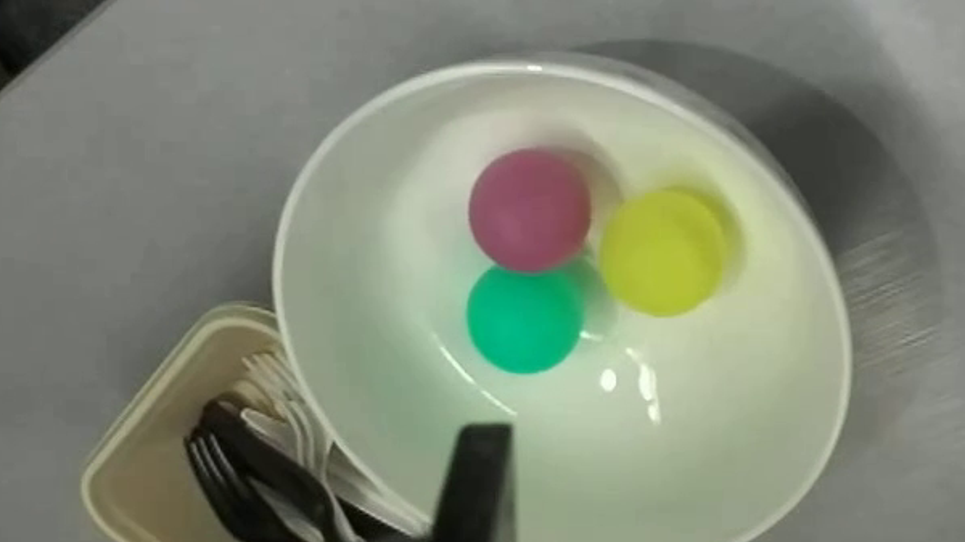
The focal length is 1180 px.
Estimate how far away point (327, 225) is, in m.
0.367
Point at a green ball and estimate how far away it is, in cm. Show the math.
Pixel: (525, 311)
Endpoints: (467, 320), (583, 320)
Apparent size = 583 - 467 = 116 px
Real size ≈ 3.8 cm
Distance from the camera = focal length × real size / apparent size = 1180 × 3.8 / 116 = 38.7 cm
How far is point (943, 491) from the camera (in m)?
0.429
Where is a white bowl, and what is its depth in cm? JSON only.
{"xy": [676, 431], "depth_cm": 41.1}
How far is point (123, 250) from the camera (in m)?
0.471
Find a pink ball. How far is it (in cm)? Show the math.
Pixel: (533, 201)
Endpoints: (468, 210), (591, 210)
Apparent size = 591 - 468 = 123 px
Real size ≈ 3.9 cm
Distance from the camera = focal length × real size / apparent size = 1180 × 3.9 / 123 = 37.4 cm
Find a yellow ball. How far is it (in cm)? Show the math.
Pixel: (661, 238)
Endpoints: (602, 274), (726, 232)
Apparent size = √((726 - 602)² + (274 - 232)²) = 131 px
Real size ≈ 4.1 cm
Distance from the camera = focal length × real size / apparent size = 1180 × 4.1 / 131 = 36.9 cm
